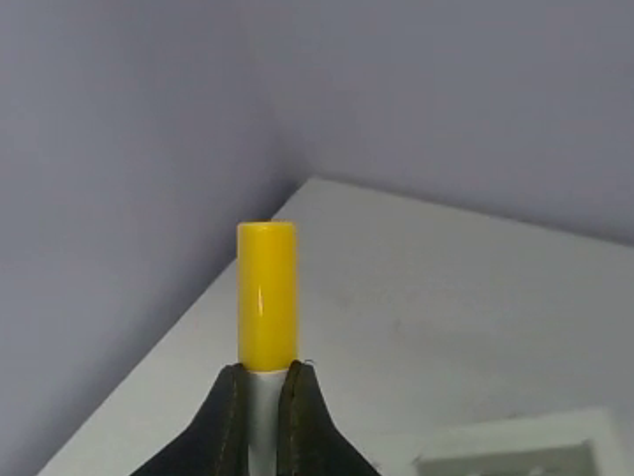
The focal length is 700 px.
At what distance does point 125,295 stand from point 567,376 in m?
0.353

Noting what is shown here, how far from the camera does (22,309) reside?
50.3 centimetres

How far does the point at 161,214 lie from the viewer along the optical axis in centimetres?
59.9

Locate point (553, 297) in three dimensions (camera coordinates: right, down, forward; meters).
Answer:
(0.178, 0.045, 0.526)

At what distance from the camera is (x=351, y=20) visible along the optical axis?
1.864 ft

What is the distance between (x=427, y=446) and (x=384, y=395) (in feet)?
0.604

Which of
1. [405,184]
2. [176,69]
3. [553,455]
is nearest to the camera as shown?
[553,455]

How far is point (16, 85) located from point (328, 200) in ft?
1.027

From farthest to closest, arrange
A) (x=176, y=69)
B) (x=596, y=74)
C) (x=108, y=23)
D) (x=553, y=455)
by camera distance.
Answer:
(x=176, y=69) → (x=108, y=23) → (x=596, y=74) → (x=553, y=455)

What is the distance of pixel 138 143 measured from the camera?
22.29 inches

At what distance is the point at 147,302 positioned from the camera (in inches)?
23.66

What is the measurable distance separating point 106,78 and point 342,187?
0.853 ft

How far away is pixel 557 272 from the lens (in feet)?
1.785

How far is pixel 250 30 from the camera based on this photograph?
63.6 cm

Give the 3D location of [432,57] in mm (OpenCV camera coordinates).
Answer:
(88, -138, 551)

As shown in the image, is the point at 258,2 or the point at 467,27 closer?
the point at 467,27

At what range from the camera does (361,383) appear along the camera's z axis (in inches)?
20.04

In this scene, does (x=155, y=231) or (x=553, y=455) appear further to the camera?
(x=155, y=231)

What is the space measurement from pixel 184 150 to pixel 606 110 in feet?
1.103

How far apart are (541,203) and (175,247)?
1.037 feet

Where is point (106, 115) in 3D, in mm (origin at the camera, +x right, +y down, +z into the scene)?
(-162, -94, 538)

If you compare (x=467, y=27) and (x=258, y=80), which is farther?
(x=258, y=80)

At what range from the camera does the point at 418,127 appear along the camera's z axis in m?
0.606
